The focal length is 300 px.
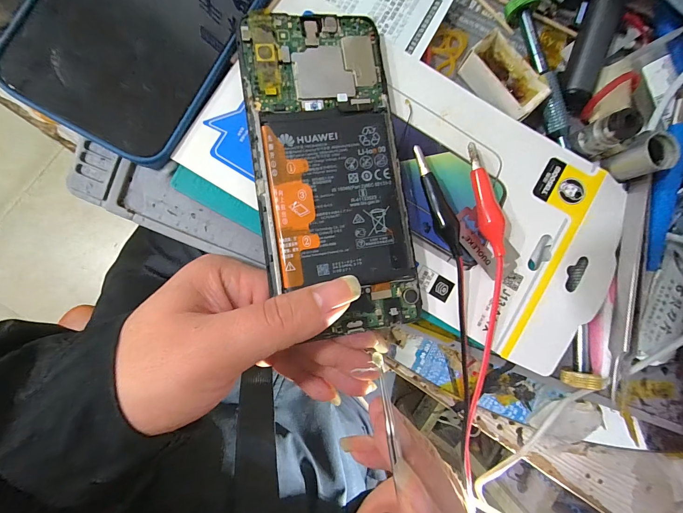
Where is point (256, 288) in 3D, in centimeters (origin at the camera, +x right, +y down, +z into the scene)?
(-4.0, 1.5, 14.4)

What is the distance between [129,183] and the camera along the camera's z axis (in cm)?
16.0

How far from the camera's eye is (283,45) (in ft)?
0.497

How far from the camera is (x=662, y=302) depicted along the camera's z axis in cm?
18.1

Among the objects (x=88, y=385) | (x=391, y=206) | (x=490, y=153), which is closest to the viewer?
(x=88, y=385)

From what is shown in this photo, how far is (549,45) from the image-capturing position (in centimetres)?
18.9

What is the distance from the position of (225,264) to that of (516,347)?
158 millimetres

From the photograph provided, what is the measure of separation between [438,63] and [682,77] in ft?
0.432

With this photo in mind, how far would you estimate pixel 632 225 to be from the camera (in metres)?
0.168

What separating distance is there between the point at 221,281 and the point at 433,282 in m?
0.107

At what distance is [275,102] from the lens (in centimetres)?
14.9

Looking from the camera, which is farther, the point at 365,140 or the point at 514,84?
the point at 514,84

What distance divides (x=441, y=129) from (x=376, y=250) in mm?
82

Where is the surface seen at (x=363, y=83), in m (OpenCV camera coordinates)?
(0.011, -0.090, 0.157)

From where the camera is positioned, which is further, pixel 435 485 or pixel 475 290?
pixel 475 290

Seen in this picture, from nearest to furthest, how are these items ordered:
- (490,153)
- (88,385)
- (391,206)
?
(88,385) < (391,206) < (490,153)

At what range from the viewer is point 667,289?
0.183 meters

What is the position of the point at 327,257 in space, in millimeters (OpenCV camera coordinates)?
(-7, 1, 143)

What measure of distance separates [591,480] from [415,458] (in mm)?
138

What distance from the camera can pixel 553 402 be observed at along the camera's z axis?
0.177 metres

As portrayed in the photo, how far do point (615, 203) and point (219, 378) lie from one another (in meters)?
0.230

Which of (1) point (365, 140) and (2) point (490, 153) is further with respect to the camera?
(2) point (490, 153)

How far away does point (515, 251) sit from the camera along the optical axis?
16.6 cm
